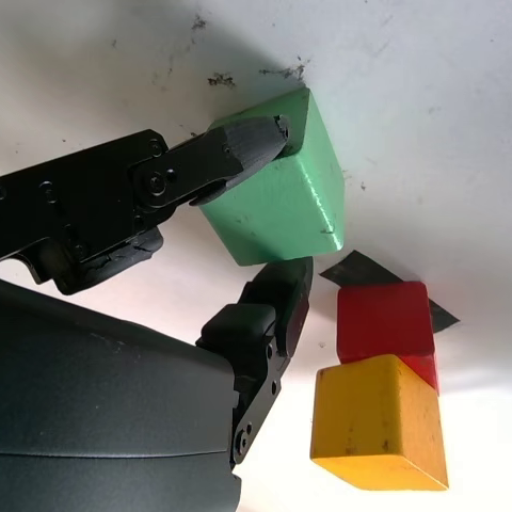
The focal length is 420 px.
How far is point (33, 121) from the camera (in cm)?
21.8
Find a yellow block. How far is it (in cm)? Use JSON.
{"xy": [376, 437], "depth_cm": 18.5}
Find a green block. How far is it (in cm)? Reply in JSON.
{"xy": [281, 216], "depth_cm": 16.0}
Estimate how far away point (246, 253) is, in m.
0.175
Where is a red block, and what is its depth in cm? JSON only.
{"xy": [383, 319], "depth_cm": 22.7}
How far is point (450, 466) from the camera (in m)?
0.404
